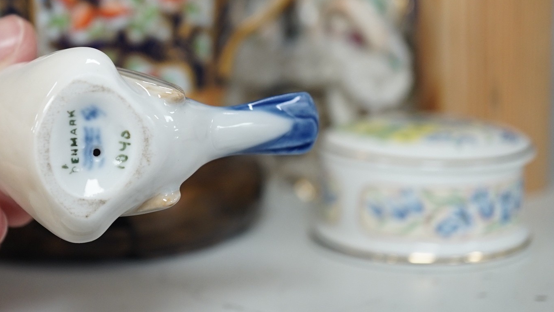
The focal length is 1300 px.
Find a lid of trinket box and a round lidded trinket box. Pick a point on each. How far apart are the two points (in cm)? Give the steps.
Lid of trinket box: pixel (427, 141), depth ≈ 38.3 cm
Round lidded trinket box: pixel (423, 191), depth ≈ 38.0 cm
Difference in the image plane ≈ 1.4 cm
Depth difference = 38.3 − 38.0 = 0.3 cm
Straight-line distance = √(difference in the image plane² + depth difference²) = √(1.4² + 0.3²) = 1.4 cm
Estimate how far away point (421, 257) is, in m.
0.38
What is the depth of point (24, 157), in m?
0.30
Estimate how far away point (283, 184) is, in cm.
47.5
